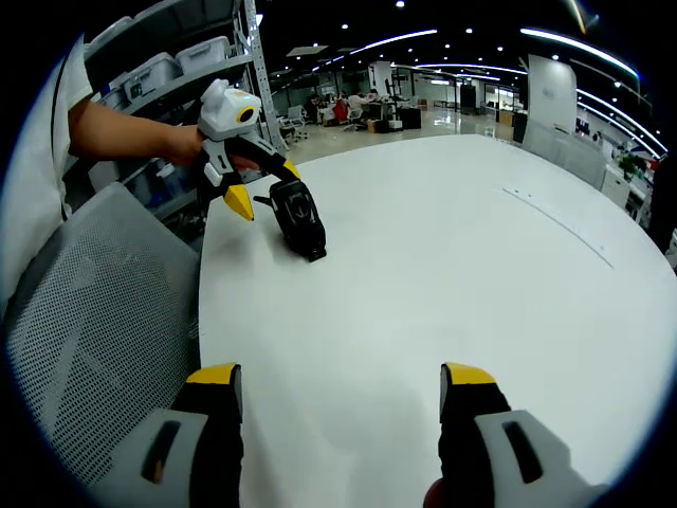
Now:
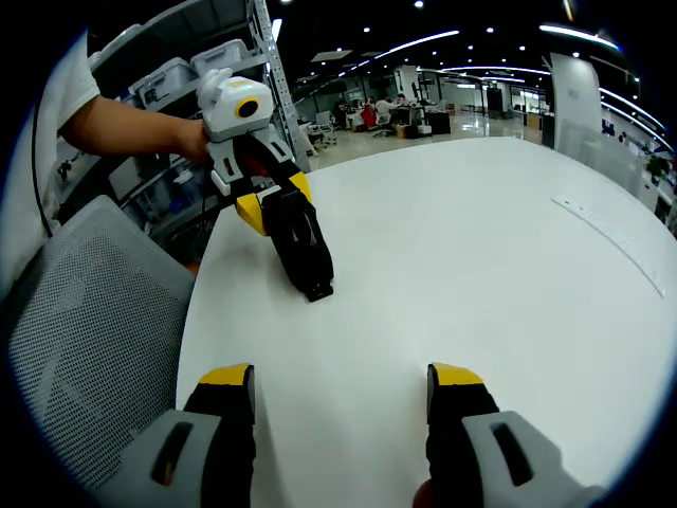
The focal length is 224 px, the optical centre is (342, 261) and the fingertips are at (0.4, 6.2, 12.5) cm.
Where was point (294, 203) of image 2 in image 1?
[297, 190]
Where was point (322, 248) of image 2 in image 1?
[318, 224]
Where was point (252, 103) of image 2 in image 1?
[250, 110]
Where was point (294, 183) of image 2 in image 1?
[295, 174]
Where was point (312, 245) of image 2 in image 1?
[311, 221]
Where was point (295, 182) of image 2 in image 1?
[295, 173]
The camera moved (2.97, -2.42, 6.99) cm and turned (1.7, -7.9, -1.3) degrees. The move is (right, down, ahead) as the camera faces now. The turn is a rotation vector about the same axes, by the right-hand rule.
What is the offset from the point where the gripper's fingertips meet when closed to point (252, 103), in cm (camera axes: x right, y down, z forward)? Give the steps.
Match in image 1: (250, 110)
Lens distortion: too large to triangulate
Depth by eye ≈ 17.3 cm
Right of the camera ≈ -9.3 cm
Down from the camera ≈ -16.2 cm
From the fingertips = (right, down, depth) - fingertips = (-9.3, -16.2, 17.3) - (0.4, 6.2, 12.5) = (-9.7, -22.4, 4.8) cm
Would the fingertips close on that exact spot? no
